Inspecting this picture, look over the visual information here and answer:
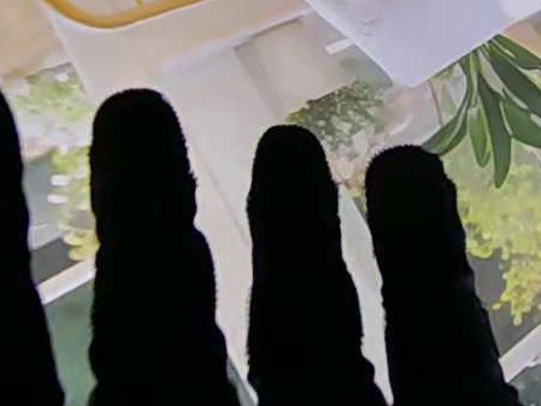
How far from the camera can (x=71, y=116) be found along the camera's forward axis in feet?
1.498

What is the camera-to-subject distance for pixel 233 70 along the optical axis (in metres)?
0.496

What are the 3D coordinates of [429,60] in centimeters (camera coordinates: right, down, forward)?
(13.7, -12.3, 55.4)

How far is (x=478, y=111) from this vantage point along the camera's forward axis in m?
0.563

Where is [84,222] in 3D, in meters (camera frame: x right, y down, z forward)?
(-0.125, 0.011, 0.455)

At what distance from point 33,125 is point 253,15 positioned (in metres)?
0.187

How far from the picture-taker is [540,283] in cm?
54.8

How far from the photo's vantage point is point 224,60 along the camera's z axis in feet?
1.626

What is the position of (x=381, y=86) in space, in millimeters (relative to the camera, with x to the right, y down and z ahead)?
(91, -97, 530)

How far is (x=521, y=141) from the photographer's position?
572 mm

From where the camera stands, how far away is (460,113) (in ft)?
1.822

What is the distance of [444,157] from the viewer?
1.765 ft

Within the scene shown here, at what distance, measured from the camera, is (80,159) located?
0.457 metres
